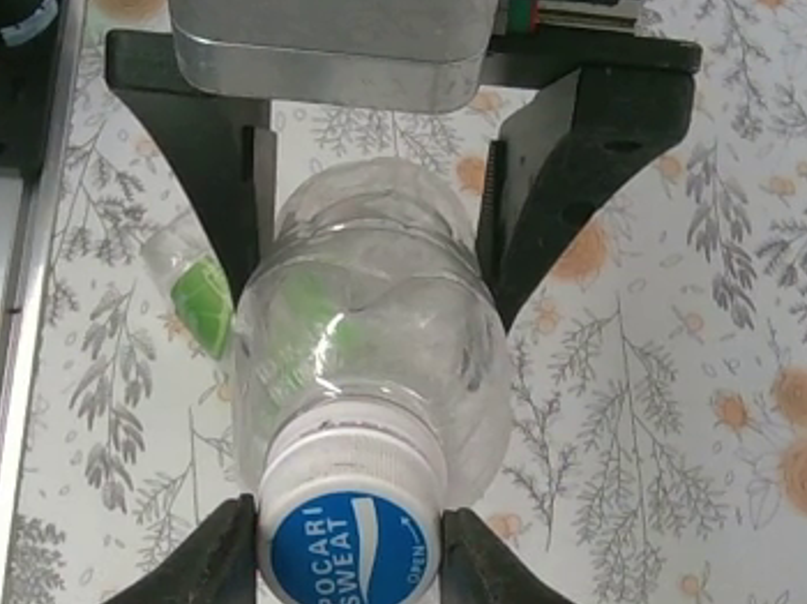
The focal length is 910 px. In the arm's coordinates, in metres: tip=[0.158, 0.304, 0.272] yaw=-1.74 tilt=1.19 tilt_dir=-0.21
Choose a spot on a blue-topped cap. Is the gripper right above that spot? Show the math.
Blue-topped cap: at (351, 549)
Spot straight below the gripper: (348, 527)
Offset right in the image ≈ 0.000 m
Offset up in the image ≈ -0.005 m
Image right, in the arm's axes = (cos(yaw), sin(yaw)) = (cos(-1.74), sin(-1.74)) = (-0.168, -0.986)
Image up, in the arm's axes = (-sin(yaw), cos(yaw)) = (0.986, -0.168)
Move = offset right × image right + offset up × image up = 0.000 × (-0.168, -0.986) + (-0.005) × (0.986, -0.168) = (-0.005, 0.001) m
Target = tip + move = (0.158, 0.304) + (-0.005, 0.001) = (0.153, 0.305) m
Distance to move = √((-0.005)² + 0.001²) = 0.005 m
Lined up (within 0.02 m)? 0.005 < 0.02, so yes
